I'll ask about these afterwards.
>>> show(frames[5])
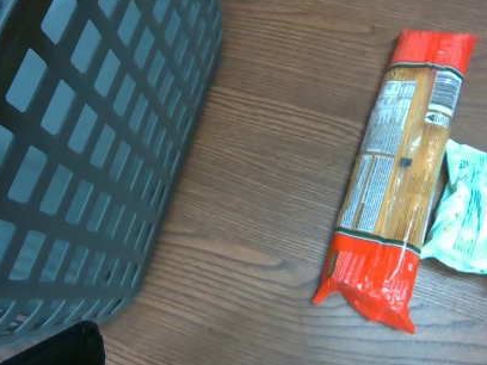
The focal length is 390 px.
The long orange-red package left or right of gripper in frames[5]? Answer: Right.
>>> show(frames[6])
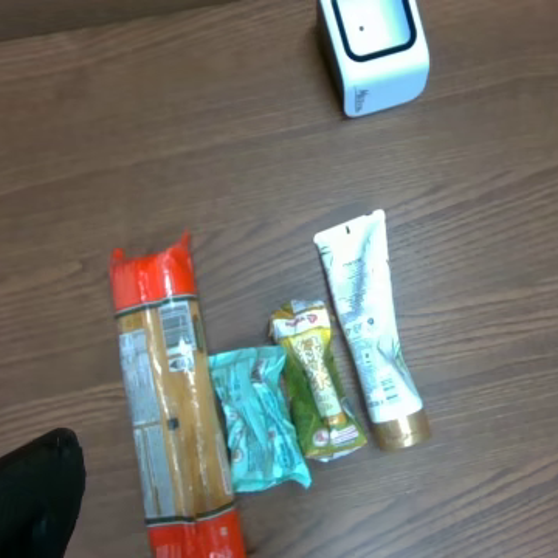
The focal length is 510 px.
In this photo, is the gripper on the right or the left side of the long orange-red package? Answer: Right.
